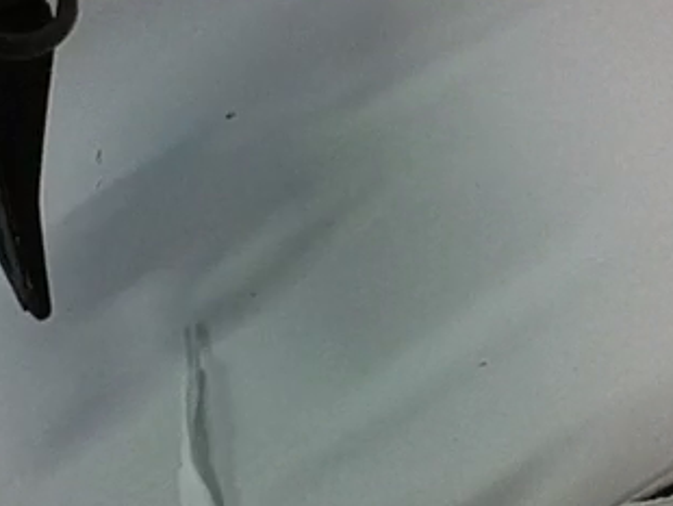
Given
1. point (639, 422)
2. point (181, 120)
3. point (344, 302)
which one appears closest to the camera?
point (639, 422)

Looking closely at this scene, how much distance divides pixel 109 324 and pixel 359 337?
0.095 metres

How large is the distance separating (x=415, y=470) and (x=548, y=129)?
147 millimetres

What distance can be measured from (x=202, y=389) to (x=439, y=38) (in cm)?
19.0

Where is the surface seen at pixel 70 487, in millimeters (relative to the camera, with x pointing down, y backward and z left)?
(79, -234, 90)

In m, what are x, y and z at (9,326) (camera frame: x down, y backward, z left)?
(0.029, -0.278, 0.130)

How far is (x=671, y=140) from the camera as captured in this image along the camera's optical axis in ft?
0.902

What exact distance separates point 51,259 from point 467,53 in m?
0.200

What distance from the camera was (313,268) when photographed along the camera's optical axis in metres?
0.269

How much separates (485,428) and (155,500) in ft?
0.354

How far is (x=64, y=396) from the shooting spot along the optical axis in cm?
25.6

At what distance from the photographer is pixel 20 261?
182 mm

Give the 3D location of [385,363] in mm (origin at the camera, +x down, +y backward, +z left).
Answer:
(36, -242, -16)

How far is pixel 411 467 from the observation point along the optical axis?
0.723 feet

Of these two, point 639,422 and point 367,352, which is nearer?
point 639,422

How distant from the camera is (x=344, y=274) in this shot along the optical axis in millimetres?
265

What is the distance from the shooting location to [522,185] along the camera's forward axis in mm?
274

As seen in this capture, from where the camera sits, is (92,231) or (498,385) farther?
(92,231)

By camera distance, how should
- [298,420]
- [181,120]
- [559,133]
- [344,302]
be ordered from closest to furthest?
[298,420] → [344,302] → [559,133] → [181,120]

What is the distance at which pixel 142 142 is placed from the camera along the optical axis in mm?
325

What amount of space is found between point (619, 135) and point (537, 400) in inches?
4.66

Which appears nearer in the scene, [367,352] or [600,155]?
[367,352]

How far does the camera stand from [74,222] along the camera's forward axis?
11.97 inches
